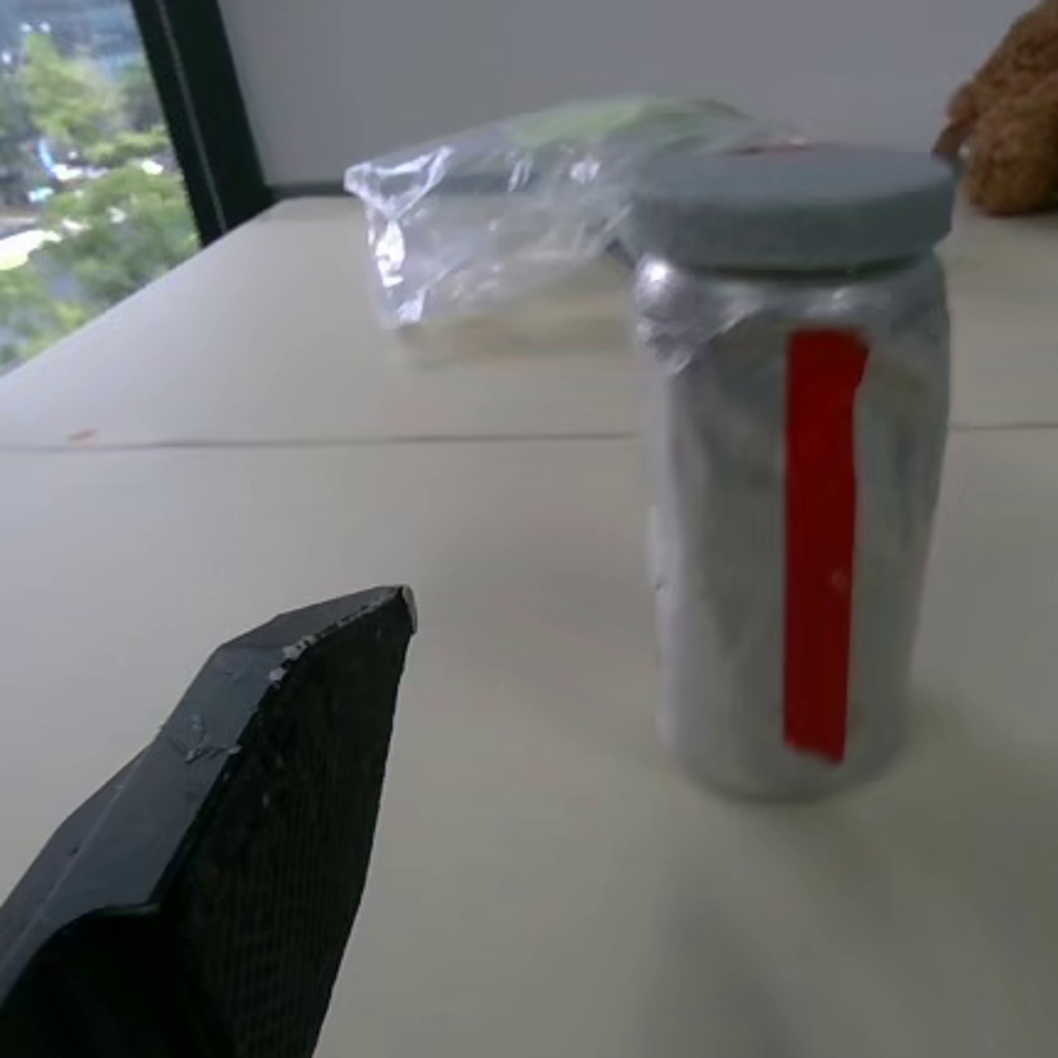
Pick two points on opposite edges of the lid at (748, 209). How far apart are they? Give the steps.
Physical span ≈ 4.2 cm
Opposite edges: (632, 209), (951, 209)
Span in the image = 951 - 632 = 319 px
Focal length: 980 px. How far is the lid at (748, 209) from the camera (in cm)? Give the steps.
Distance from the camera = focal length × physical span / span in the image = 980 × 4.2 / 319 = 12.9 cm
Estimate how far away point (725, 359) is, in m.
0.130
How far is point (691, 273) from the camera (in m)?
0.130
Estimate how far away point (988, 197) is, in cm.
45.4
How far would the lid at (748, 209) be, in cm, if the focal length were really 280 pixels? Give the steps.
Distance from the camera = focal length × physical span / span in the image = 280 × 4.2 / 319 = 3.7 cm
